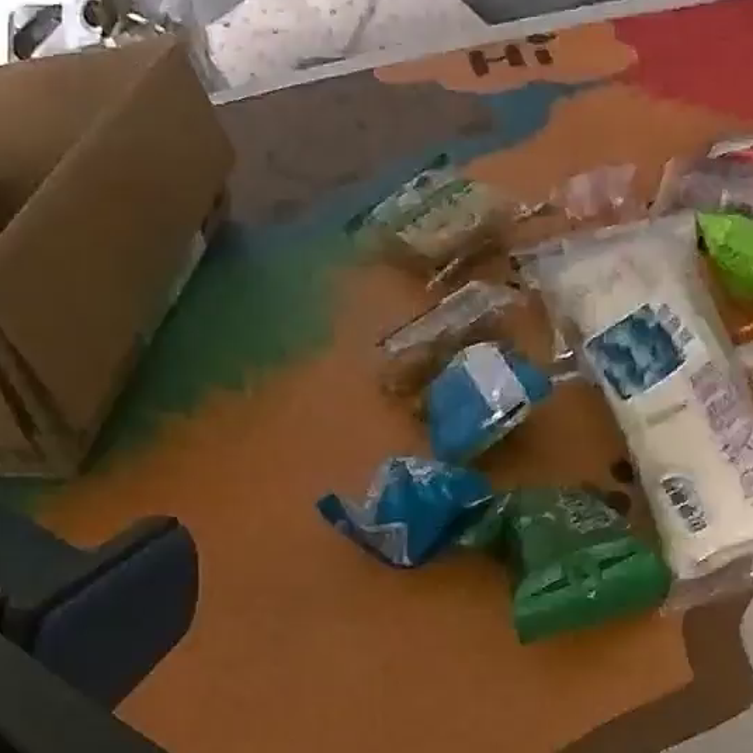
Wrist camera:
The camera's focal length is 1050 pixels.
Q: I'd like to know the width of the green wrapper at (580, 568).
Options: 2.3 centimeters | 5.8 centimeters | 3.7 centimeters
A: 3.7 centimeters
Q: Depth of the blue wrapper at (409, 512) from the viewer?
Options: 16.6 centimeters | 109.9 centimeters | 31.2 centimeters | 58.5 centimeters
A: 31.2 centimeters
